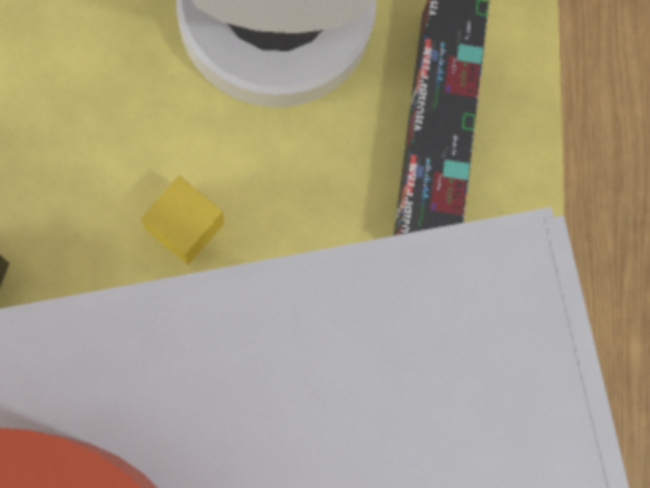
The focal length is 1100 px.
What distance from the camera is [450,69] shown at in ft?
2.506

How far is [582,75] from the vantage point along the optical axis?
5.516 feet

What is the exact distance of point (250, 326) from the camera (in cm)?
33.9

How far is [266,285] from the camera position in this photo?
1.122 feet

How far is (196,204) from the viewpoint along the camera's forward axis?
734mm

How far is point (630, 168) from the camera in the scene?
1.657 meters

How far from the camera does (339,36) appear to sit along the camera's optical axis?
770mm

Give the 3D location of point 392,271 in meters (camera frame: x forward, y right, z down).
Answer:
(0.346, 0.021, 0.009)

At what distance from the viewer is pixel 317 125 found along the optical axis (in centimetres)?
79.2
